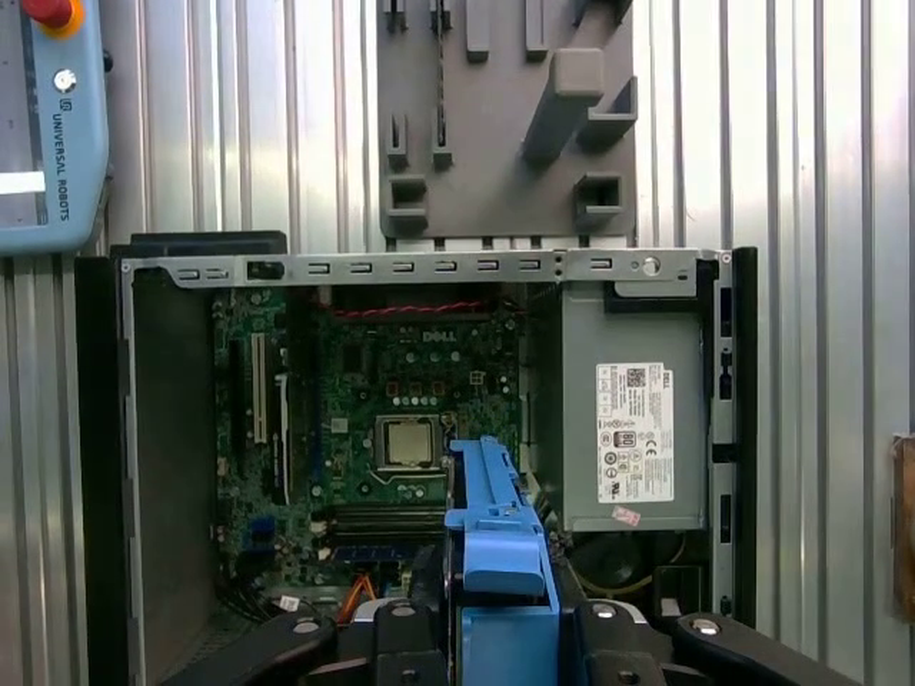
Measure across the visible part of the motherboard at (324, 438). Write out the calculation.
True size ~ 24.2 cm
Opposite edges: (216, 438), (519, 438)
Size in the image = 519 - 216 = 303 px
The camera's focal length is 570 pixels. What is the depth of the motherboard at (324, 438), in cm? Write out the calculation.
Depth = focal length * true size / size in the image = 570 * 24.2 / 303 = 45.5 cm
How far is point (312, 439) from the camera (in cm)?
42.6
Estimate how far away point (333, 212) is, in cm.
46.2
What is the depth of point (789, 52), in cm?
46.3
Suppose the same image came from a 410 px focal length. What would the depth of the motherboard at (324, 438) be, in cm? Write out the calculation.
Depth = focal length * true size / size in the image = 410 * 24.2 / 303 = 32.7 cm
